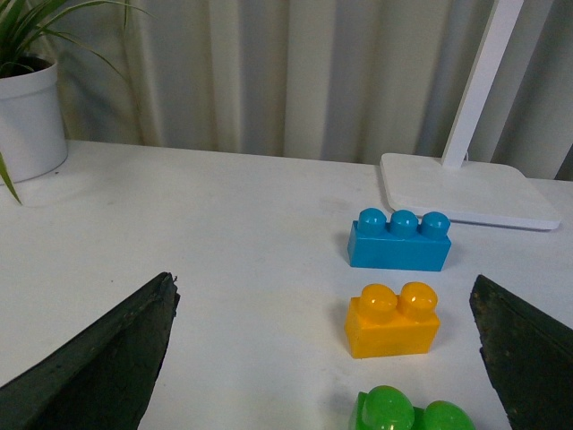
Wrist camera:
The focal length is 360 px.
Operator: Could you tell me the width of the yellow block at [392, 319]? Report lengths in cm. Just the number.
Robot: 7.1
